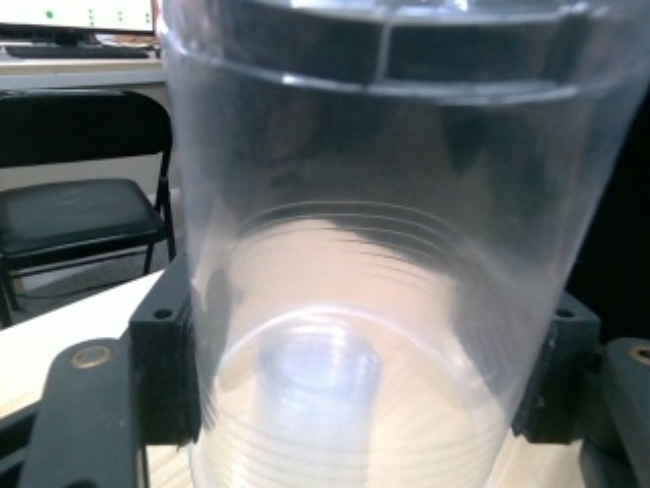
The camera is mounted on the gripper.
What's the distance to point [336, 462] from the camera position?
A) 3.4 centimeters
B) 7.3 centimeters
B
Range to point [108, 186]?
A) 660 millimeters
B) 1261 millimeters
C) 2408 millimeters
B
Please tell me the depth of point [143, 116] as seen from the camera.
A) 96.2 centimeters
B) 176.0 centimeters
A
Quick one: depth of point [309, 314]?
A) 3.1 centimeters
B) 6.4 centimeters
B
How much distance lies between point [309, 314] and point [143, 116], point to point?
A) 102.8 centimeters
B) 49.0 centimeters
A
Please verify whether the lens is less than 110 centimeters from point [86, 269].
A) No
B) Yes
A
